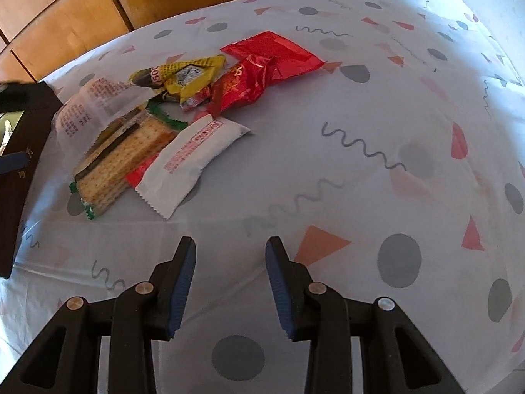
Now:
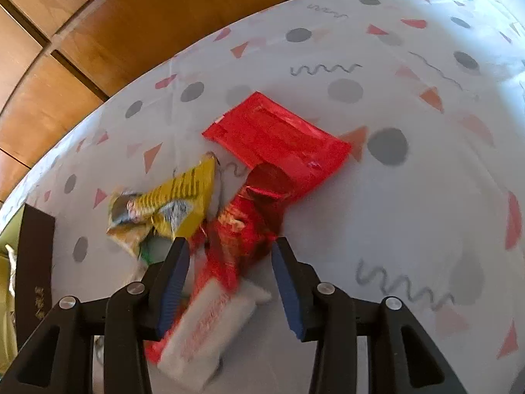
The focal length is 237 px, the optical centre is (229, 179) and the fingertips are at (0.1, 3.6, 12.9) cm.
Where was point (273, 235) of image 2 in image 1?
[262, 89]
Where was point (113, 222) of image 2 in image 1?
[132, 82]
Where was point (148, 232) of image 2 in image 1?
[159, 93]
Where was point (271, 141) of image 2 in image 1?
[272, 51]
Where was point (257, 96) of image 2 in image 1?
[268, 33]
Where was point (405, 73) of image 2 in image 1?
[382, 46]
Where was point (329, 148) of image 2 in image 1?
[312, 61]
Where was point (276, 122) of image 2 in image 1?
[278, 44]
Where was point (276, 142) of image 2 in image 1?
[275, 51]
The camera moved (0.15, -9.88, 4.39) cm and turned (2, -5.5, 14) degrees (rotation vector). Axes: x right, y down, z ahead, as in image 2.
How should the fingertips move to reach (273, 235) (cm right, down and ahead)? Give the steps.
In image 1: (262, 89)
Lens distortion: small
Without the rotation = (262, 89) rotated by (-2, 5.5, -14) degrees = (263, 89)
Disparity in y = 89 - 235 = -146 px
Pixels from centre = 89 - 179 = -90 px
Depth = (focal length * move down - pixels from centre * move ahead) / disparity = (237 * (-9.88) - (-90) * 4.39) / (-146) = (-2341.56 - (-395.1)) / (-146) = -1946.46 / (-146) = 13.3 cm
Right of the camera = (x - centre x) * depth / focal length = (273 - 229) * 13.3 / 237 = 2.5 cm
Down from the camera = (y - centre y) * depth / focal length = (235 - 179) * 13.3 / 237 = 3.1 cm
From the fingertips = (right, down, depth) - fingertips = (2.5, 3.1, 13.3) - (0.1, 3.6, 12.9) = (2.4, -0.5, 0.4) cm
Would the fingertips close on that exact spot? maybe
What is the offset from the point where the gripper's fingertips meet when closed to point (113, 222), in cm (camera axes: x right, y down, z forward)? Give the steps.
In image 1: (132, 82)
Lens distortion: too large to triangulate
Estimated depth ≈ 17.3 cm
Right of the camera ≈ -9.4 cm
Down from the camera ≈ 3.5 cm
From the fingertips = (right, down, depth) - fingertips = (-9.4, 3.5, 17.3) - (0.1, 3.6, 12.9) = (-9.5, -0.1, 4.4) cm
Would the fingertips close on that exact spot? no
